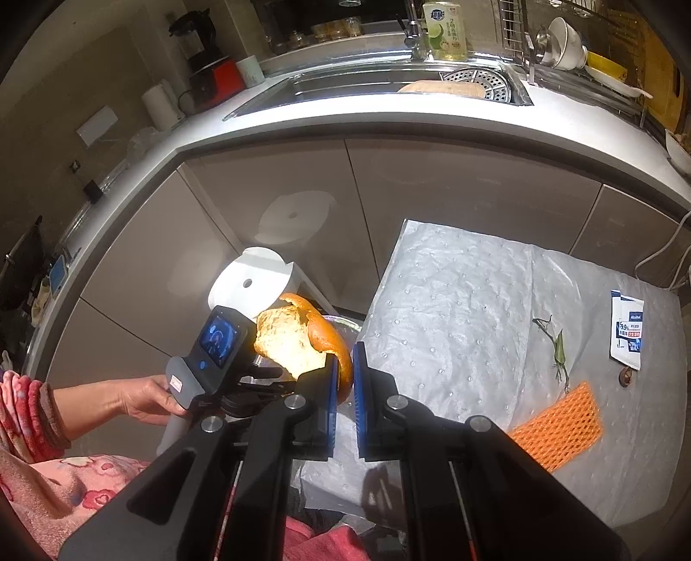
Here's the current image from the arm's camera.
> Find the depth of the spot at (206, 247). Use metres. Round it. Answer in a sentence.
Measured from the camera, the spot at (206, 247) is 0.79 m away.
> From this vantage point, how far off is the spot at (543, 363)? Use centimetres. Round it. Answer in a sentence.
Along the camera's viewing axis, the spot at (543, 363) is 24 cm out.
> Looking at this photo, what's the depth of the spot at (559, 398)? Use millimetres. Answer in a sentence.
Measured from the camera, the spot at (559, 398) is 207 mm away.
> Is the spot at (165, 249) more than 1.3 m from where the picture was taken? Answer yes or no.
No
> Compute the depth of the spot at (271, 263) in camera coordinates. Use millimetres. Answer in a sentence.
The estimated depth of the spot at (271, 263) from the camera is 824 mm.
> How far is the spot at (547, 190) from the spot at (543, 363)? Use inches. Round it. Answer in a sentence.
In the real scene, the spot at (547, 190) and the spot at (543, 363) are separated by 11 in, point to point.
